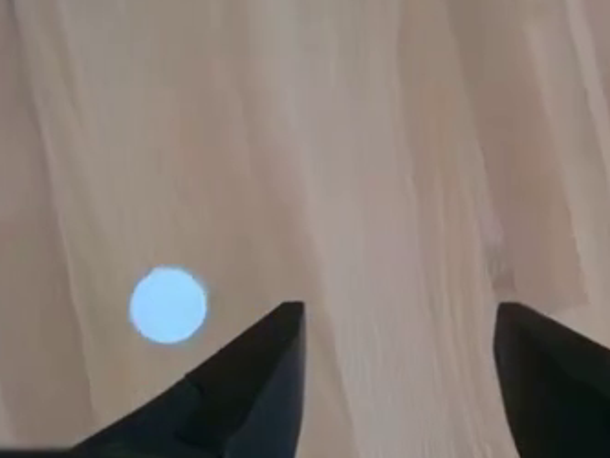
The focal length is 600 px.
Input: Width of the white bottle cap please. [mm]
Output: approximately 27 mm
Input: From the camera, how far is the white bottle cap? [mm]
Output: approximately 210 mm
